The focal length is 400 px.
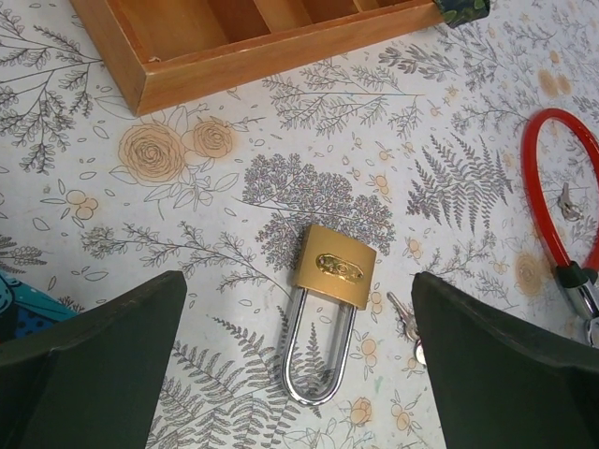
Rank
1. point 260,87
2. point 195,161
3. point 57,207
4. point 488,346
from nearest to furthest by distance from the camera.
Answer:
1. point 488,346
2. point 57,207
3. point 195,161
4. point 260,87

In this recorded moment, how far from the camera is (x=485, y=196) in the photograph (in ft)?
1.291

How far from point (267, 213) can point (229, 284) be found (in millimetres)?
55

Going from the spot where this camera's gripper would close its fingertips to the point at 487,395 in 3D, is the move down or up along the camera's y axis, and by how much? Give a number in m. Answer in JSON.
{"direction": "down", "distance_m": 0.018}

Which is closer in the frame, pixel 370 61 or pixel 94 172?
pixel 94 172

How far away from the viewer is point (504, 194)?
410 millimetres

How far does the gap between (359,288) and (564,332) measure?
0.889ft

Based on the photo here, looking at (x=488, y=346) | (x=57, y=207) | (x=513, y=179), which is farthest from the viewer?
(x=513, y=179)

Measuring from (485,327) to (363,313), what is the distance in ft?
0.687

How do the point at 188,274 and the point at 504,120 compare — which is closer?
the point at 188,274

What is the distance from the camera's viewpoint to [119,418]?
9.8cm

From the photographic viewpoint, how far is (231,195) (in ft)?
0.877

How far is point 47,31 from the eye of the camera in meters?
0.236

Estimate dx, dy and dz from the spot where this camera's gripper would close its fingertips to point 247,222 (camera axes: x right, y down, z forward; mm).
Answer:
(-34, -22, 119)

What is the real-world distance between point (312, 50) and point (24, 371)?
0.285 metres

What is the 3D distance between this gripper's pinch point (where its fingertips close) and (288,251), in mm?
129

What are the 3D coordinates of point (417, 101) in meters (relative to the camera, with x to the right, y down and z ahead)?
(0.111, -0.116, 0.377)

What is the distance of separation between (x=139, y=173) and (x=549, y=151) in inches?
18.00

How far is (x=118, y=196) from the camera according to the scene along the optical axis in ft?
0.768

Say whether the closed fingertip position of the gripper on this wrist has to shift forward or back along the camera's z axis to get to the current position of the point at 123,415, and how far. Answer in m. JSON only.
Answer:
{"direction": "back", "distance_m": 0.049}

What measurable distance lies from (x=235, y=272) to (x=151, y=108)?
0.114m

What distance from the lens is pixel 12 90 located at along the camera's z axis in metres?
0.220

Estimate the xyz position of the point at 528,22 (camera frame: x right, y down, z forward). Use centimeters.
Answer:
(29.6, -26.1, 51.4)

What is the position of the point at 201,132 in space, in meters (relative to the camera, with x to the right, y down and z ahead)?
(-0.065, -0.061, 0.267)

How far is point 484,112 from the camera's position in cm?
42.3

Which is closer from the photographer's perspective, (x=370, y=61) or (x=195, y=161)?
(x=195, y=161)

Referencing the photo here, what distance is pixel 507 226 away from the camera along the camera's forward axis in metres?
0.400
